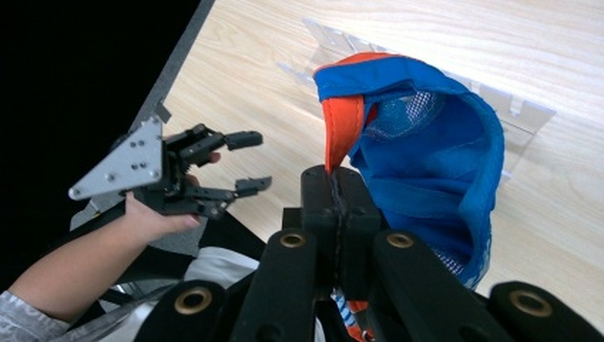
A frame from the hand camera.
Could you tell me how far apart the spot at pixel (584,14) and the spot at pixel (522,264) really are? (Unit: inches) Number only.
10.4

Tell me how far into the scene the spot at pixel (74,271) sits, measured from the camera. (Unit: inches) Number only.
15.2

What's the distance from my viewpoint to the spot at pixel (522,264)? (Unit: inches) Number only.
12.3

How far off is the spot at pixel (526,87) from whoever took this picture? (Unit: inches) Number only.
13.1

Would you say the spot at pixel (591,198) or the spot at pixel (227,187) is farther from the camera?
spot at pixel (227,187)

